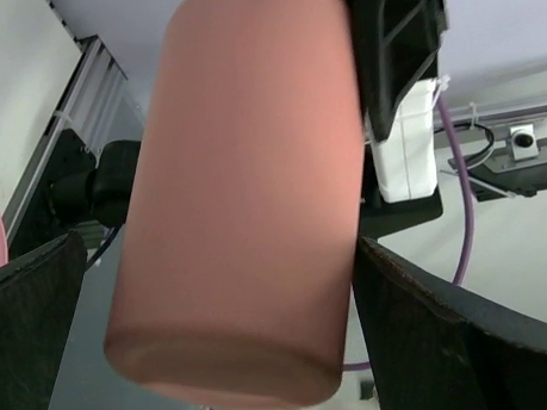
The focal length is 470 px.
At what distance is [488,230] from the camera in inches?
46.05

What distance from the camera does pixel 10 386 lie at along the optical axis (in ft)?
0.322

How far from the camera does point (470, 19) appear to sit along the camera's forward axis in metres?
0.719

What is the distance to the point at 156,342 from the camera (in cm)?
10.6

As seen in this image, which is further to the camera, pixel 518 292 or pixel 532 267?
pixel 518 292

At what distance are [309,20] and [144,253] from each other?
91 mm

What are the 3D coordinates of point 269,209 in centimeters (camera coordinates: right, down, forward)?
(-0.1, 0.1, 11.6)

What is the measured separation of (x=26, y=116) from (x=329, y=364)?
1.786 feet

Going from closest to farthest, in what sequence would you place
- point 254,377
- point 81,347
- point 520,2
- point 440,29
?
point 254,377 < point 440,29 < point 81,347 < point 520,2

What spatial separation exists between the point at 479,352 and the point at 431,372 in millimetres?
20

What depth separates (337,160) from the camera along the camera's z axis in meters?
0.135

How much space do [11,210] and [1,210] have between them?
0.014m

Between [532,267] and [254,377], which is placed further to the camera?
[532,267]

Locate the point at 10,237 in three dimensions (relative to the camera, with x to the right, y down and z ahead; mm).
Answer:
(-285, 36, 481)

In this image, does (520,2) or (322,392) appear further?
(520,2)

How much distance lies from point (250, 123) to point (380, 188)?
38.0 cm

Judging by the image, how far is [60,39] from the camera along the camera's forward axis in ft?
2.021

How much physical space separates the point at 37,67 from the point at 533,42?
739 millimetres

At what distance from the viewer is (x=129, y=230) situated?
12.7cm

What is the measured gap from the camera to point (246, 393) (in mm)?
126

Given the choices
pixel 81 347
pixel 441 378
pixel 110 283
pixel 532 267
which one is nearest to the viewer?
pixel 441 378

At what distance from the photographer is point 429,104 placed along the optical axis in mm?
376

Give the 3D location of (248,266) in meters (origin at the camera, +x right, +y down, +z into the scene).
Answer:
(-0.006, 0.014, 0.109)
